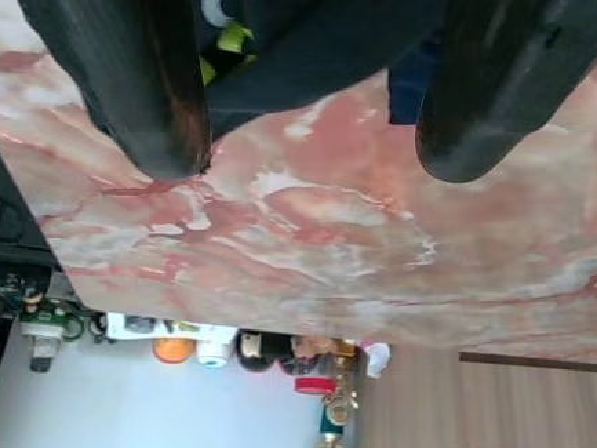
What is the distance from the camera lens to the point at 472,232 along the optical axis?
1.367 ft

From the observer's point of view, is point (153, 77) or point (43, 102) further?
point (43, 102)

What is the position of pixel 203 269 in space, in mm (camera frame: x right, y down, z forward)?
(-91, 44, 527)

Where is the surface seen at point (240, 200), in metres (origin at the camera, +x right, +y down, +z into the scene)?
(-0.041, -0.016, 0.388)

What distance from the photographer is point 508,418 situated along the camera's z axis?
0.919 metres

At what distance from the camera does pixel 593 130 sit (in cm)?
28.7

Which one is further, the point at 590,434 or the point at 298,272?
the point at 590,434

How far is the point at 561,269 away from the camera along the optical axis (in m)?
0.480

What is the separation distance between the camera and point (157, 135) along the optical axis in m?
0.080

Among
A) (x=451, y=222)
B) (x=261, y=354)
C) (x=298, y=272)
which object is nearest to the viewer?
(x=451, y=222)

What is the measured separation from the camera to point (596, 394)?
0.960 m

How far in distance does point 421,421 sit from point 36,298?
787 millimetres

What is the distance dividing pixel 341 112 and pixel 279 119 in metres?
0.034

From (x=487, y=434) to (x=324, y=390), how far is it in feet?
1.459

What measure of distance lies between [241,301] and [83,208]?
24.5 centimetres

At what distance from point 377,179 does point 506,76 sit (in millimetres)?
284

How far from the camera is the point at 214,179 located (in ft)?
1.187

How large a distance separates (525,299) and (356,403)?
893mm

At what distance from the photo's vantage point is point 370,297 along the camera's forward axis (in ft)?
1.884

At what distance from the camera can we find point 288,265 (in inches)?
19.64

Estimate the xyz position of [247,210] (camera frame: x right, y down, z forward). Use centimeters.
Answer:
(-3.7, -1.0, 40.1)

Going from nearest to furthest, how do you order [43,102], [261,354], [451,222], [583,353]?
[43,102] → [451,222] → [583,353] → [261,354]

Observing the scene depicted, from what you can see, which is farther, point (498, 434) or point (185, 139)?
point (498, 434)
